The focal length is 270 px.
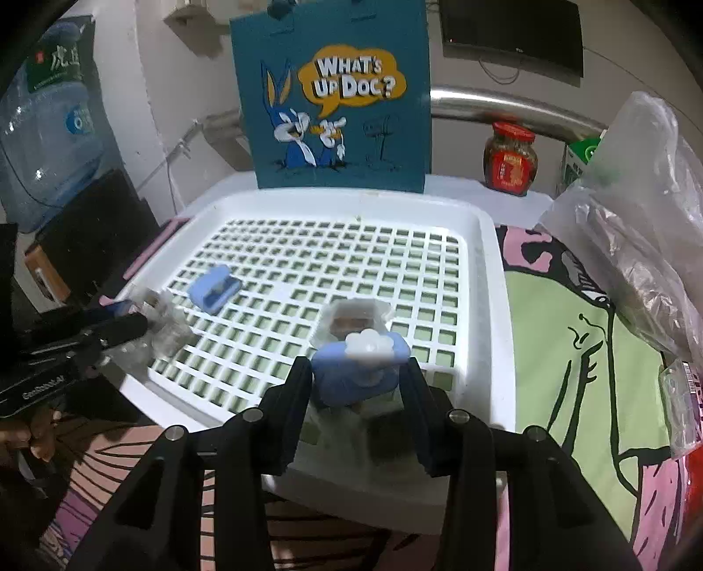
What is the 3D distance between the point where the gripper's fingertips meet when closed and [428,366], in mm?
47

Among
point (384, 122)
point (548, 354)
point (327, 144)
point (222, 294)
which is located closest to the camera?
point (548, 354)

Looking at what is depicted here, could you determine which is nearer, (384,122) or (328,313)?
(328,313)

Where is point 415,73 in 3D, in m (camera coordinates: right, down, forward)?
(0.071, -0.254, 0.226)

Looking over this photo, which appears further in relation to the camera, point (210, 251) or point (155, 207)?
point (155, 207)

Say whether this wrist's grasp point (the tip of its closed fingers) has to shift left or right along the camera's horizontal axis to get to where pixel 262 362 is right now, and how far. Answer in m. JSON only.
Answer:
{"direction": "left", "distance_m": 0.058}

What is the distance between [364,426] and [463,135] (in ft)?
1.740

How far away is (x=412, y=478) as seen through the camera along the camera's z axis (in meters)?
0.110

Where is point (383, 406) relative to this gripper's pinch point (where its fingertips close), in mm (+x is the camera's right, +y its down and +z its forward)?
(15, 23, 7)

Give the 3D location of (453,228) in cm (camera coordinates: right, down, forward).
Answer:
(9.4, -6.3, 23.8)

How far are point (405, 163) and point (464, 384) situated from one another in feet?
0.915

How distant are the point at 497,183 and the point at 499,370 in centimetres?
31.7

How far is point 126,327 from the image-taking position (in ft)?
0.437

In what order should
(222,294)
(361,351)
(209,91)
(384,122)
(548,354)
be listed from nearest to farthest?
(361,351), (548,354), (222,294), (384,122), (209,91)

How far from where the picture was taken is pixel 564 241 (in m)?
0.220

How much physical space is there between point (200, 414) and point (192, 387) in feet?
0.079

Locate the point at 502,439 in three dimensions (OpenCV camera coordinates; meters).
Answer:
(0.047, 0.046, 0.067)

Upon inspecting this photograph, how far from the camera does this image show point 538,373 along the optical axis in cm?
14.4

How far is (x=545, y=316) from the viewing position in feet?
0.570

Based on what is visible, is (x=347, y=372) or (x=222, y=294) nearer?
(x=347, y=372)

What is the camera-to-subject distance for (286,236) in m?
0.258

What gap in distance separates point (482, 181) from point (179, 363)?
45.0cm

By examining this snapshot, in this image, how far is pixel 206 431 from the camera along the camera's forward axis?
0.232 feet

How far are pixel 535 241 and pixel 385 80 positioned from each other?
251 millimetres

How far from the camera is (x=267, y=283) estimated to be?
0.695 ft

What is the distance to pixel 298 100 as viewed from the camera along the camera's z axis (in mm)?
290

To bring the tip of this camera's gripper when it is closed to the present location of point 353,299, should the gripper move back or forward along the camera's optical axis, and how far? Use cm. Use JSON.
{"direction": "forward", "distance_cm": 3.6}
